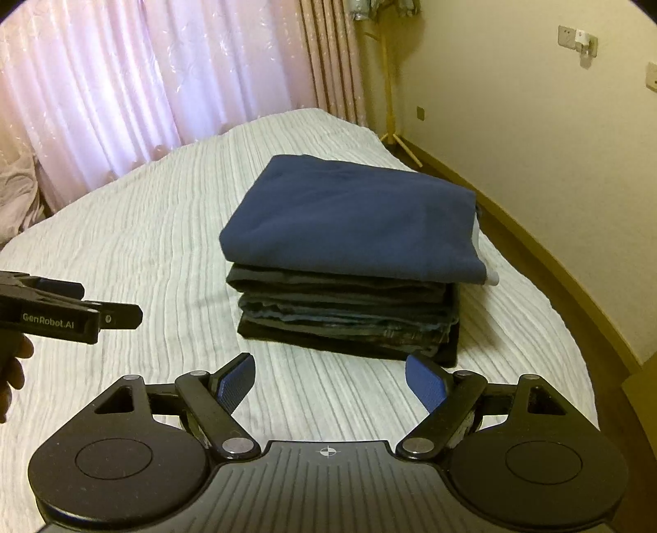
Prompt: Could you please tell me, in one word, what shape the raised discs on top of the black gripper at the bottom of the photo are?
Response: Round

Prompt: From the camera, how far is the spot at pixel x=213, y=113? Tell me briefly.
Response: Approximately 1.30 m.

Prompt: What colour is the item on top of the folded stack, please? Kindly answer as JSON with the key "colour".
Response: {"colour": "navy blue"}

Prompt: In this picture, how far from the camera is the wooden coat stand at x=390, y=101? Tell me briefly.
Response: The camera is 1.60 m from the wooden coat stand at x=390, y=101.

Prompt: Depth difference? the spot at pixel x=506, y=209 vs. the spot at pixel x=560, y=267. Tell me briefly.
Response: by 0.23 m

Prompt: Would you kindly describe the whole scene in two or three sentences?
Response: A stack of folded, dark-coloured fabric items sits on a bed with a pale, striped cover, in a room with curtains and a plain wall. A black gripper is visible along the bottom of the photo, and another black device, with a hand beside it, comes in from the left. A stand with clothing hanging on it is in the far corner.

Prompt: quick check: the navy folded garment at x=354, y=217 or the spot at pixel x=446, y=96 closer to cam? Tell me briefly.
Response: It looks like the navy folded garment at x=354, y=217 is nearer.

